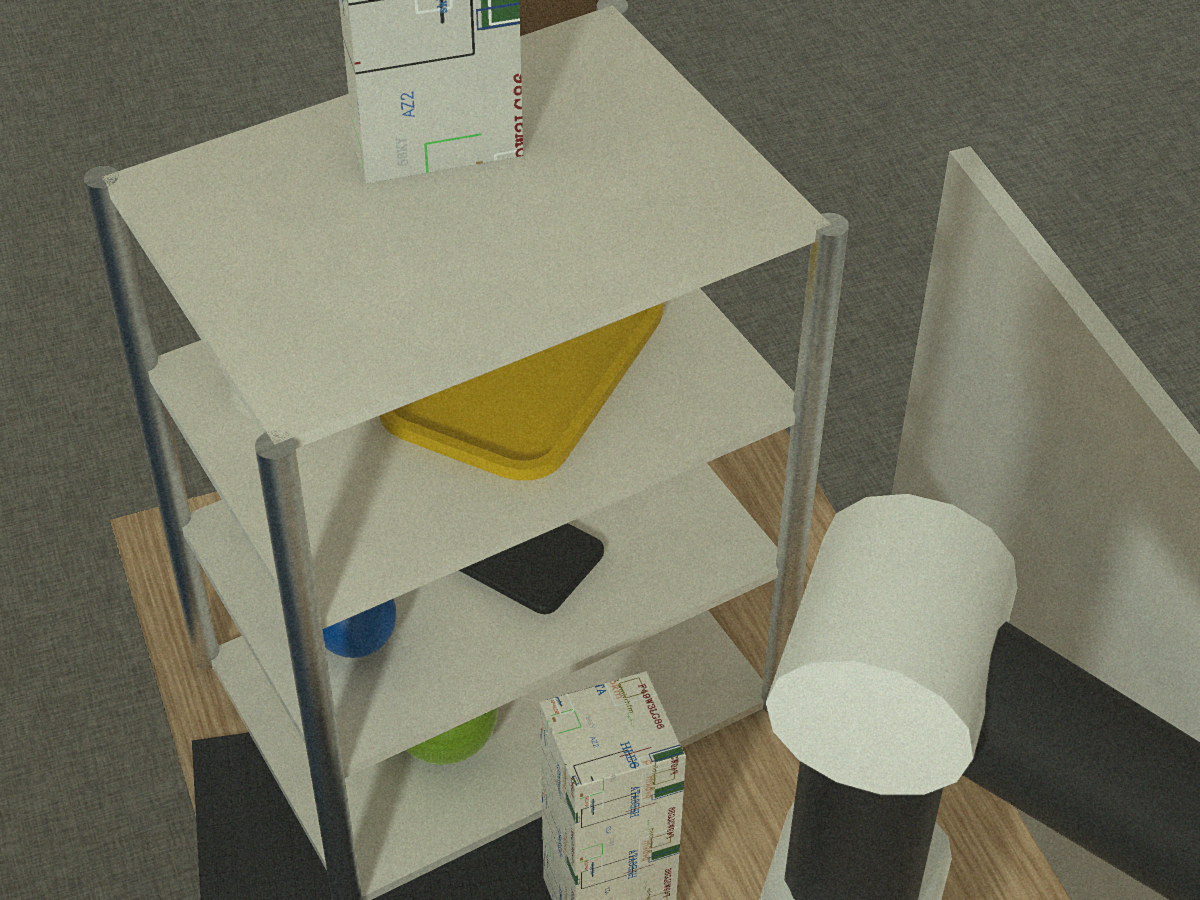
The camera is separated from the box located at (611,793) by 1.26 meters.
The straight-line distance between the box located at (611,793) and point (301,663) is 0.21 meters.
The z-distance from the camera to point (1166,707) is 1.63 meters.
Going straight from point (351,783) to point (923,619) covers 0.60 meters.
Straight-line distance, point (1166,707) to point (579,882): 0.56 meters.
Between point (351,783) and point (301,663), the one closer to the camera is point (301,663).
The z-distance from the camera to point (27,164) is 3.05 meters.
